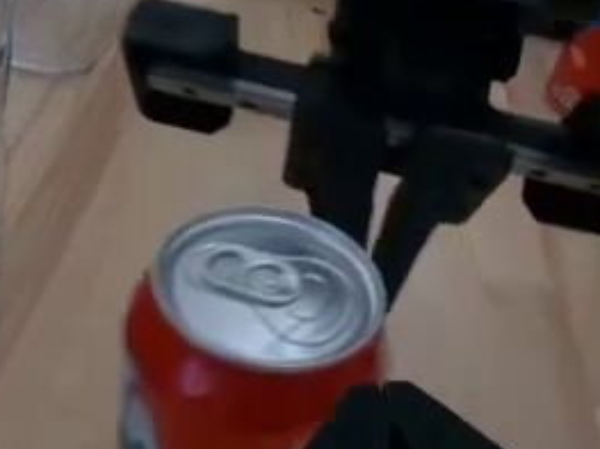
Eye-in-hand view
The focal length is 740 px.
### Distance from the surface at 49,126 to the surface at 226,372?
12.5 inches

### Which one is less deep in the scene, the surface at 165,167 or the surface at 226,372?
the surface at 226,372

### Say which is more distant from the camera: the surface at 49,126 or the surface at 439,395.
the surface at 49,126

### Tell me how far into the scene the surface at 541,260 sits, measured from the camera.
16.2 inches

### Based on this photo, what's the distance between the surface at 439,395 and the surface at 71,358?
6.2 inches

